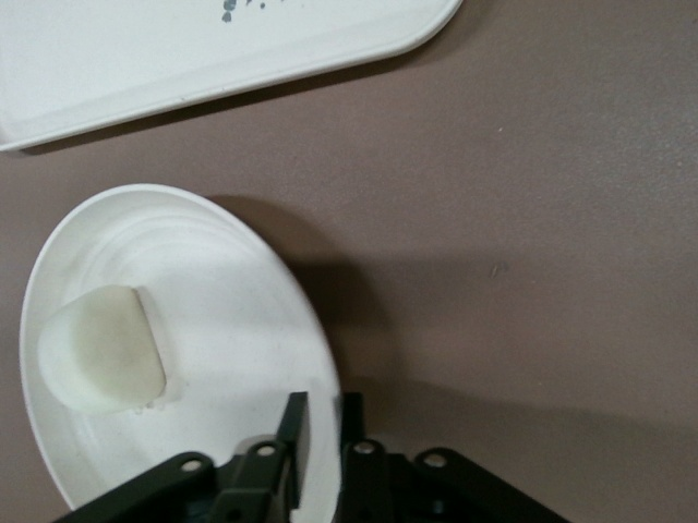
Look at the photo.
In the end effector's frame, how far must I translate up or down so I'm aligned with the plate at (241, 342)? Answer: 0.9 in up
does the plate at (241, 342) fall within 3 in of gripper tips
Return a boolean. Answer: true
